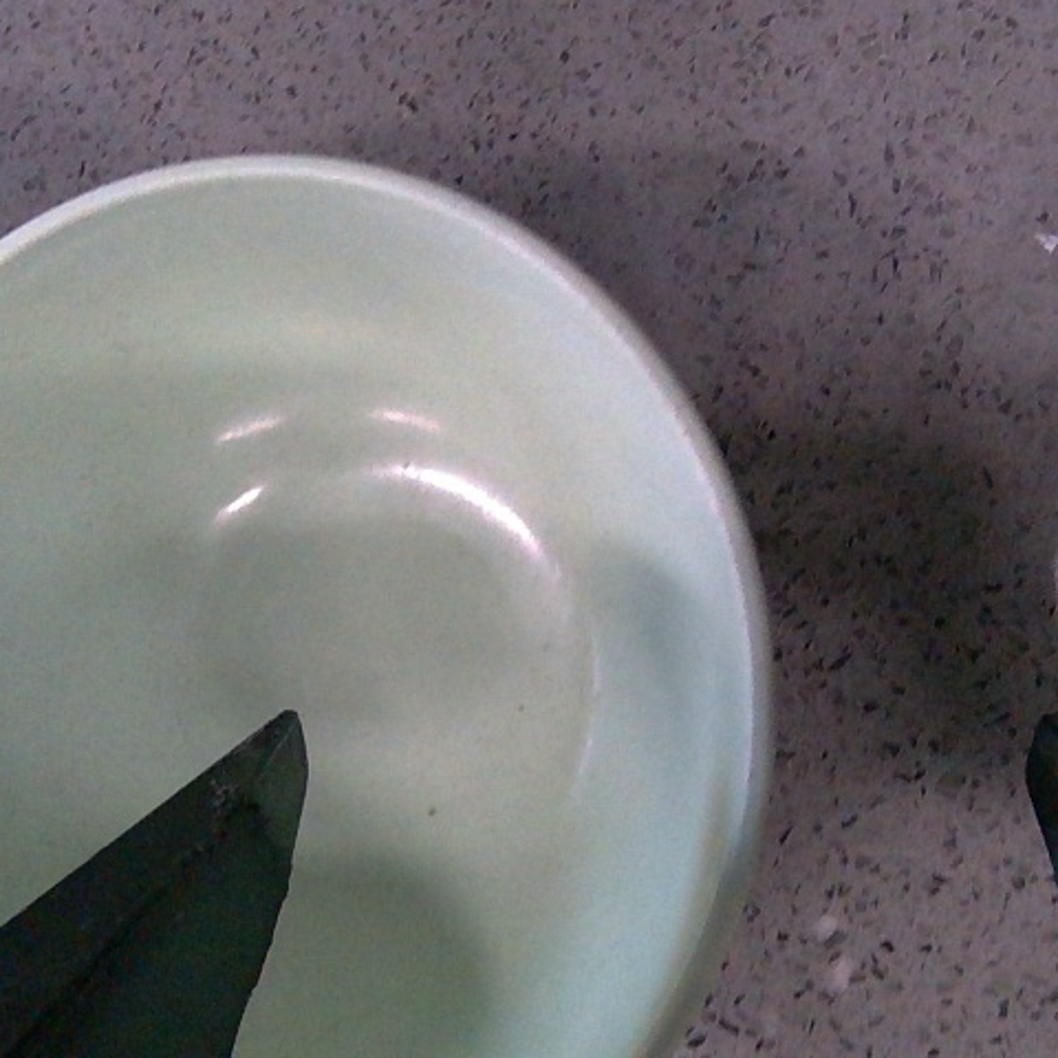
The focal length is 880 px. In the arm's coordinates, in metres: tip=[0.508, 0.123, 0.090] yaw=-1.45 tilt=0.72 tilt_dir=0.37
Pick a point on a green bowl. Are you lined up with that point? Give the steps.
Green bowl: at (258, 439)
Going straight down, the gripper lands at: (682, 721)
Error right in the picture ≈ -0.072 m
Error up in the picture ≈ 0.047 m
Picture right, in the arm's axes = (cos(yaw), sin(yaw)) = (cos(-1.45), sin(-1.45)) = (0.121, -0.993)
Picture up, in the arm's axes = (-sin(yaw), cos(yaw)) = (0.993, 0.121)
Move = error right × picture right + error up × picture up = -0.072 × (0.121, -0.993) + 0.047 × (0.993, 0.121) = (0.038, 0.077) m
New position = tip + move = (0.508, 0.123) + (0.038, 0.077) = (0.546, 0.200) m
Length of the move = √(0.038² + 0.077²) = 0.086 m
Lined up (within 0.02 m)? 0.086 ≥ 0.02, so no
